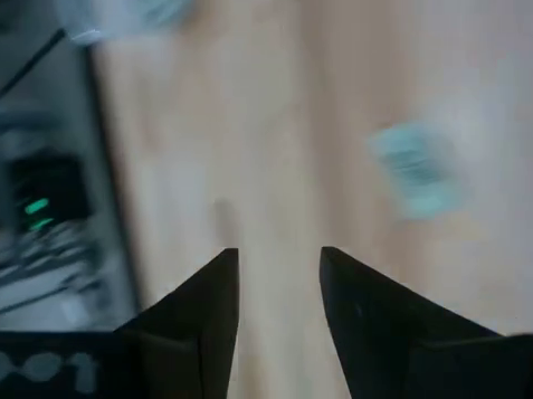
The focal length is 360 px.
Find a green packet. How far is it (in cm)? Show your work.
Location: (424, 186)
Opposite edges: (393, 127), (437, 214)
Size in pixels = √((437 - 393)² + (214 - 127)²) = 97 px
Actual size ≈ 6.0 cm
Depth = focal length · actual size / size in pixels = 360 · 6.0 / 97 = 22.3 cm
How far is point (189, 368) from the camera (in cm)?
4.9
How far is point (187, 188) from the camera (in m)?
0.391
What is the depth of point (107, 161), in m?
0.509
